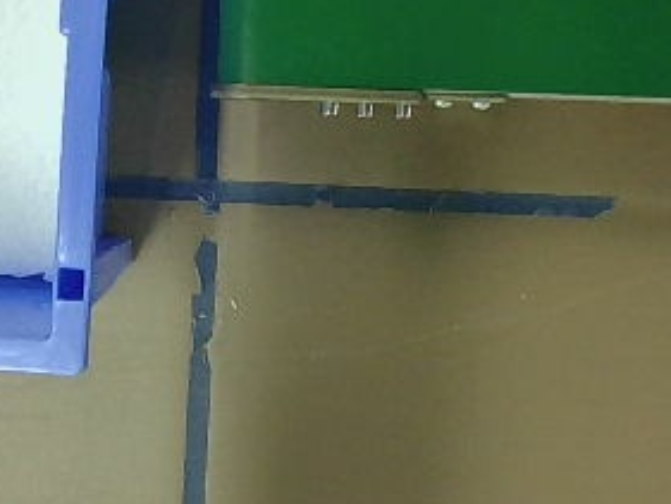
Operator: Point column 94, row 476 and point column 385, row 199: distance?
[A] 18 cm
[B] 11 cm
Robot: A
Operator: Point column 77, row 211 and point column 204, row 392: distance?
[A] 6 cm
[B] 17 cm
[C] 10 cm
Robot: B
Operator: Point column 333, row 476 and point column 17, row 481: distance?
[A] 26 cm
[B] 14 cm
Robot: B
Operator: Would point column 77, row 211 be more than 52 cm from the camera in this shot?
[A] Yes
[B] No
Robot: B
